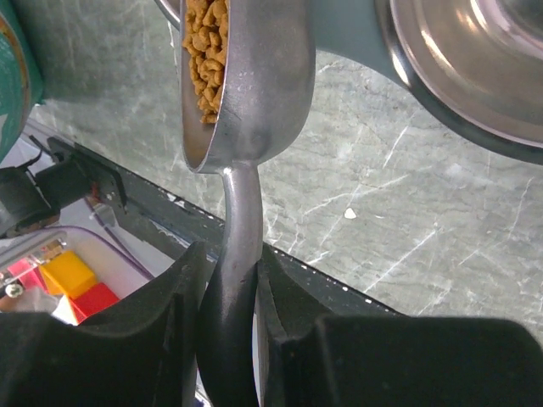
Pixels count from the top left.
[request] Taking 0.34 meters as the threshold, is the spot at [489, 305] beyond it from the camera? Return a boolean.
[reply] false
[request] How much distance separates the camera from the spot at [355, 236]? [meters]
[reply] about 0.28 meters
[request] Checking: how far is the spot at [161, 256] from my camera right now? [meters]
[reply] about 0.52 meters
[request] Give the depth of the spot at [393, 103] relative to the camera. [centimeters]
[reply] about 21 centimeters
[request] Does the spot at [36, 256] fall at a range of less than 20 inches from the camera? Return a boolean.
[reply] false
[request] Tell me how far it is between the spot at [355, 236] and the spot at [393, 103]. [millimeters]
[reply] about 105 millimeters
